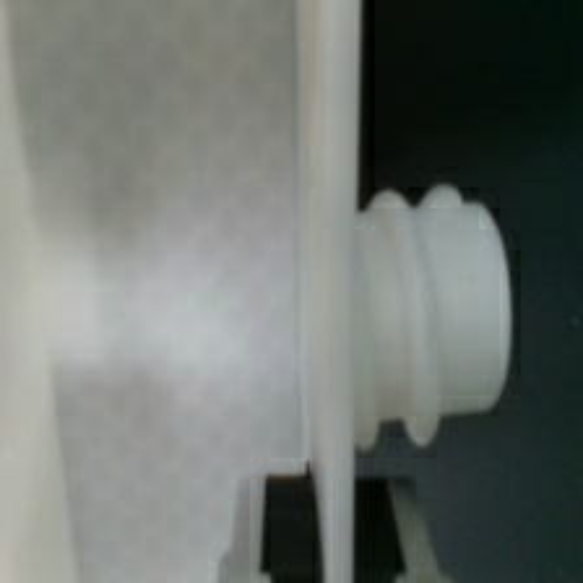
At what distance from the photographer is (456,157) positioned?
10.3 centimetres

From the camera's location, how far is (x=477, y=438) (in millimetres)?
119

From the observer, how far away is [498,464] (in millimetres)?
121

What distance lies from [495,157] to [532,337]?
0.03m

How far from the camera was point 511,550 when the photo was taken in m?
0.13

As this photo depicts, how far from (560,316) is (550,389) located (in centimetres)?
1.2

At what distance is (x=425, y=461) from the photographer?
118 millimetres

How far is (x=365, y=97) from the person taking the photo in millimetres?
99

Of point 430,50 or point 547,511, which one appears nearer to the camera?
point 430,50

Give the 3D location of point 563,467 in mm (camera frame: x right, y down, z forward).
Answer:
(80, 30, 123)

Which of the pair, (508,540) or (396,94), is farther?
(508,540)

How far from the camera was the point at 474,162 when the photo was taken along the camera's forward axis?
104 millimetres

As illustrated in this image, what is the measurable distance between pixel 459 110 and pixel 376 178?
2.2cm

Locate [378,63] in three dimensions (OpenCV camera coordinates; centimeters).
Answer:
(2.0, -3.0, 9.8)

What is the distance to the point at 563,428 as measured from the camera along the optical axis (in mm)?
120

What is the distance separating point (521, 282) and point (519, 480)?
0.116ft

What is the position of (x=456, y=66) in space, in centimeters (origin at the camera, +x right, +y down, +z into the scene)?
(3.9, -3.0, 9.9)

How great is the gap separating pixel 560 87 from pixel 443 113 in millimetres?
30

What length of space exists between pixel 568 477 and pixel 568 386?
17mm

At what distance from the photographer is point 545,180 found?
0.349 feet
